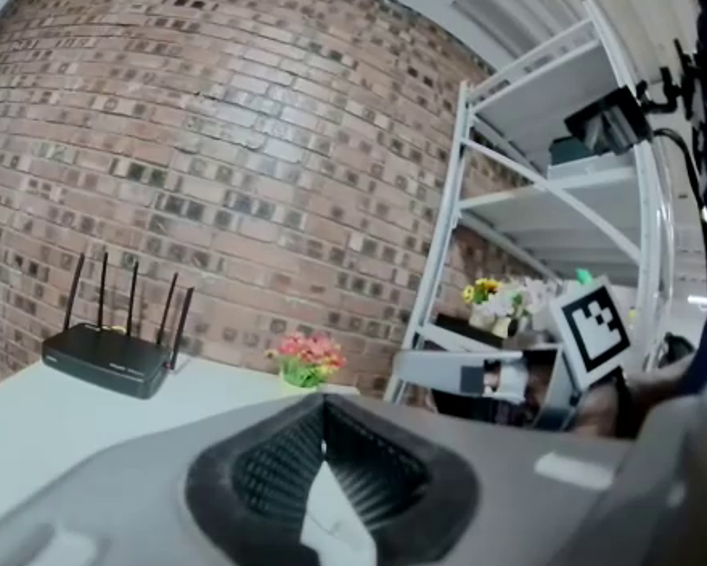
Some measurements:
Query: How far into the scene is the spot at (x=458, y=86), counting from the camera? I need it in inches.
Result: 32.6 in
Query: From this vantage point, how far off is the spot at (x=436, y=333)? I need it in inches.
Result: 27.6 in
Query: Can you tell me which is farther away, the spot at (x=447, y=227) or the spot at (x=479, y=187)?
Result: the spot at (x=479, y=187)
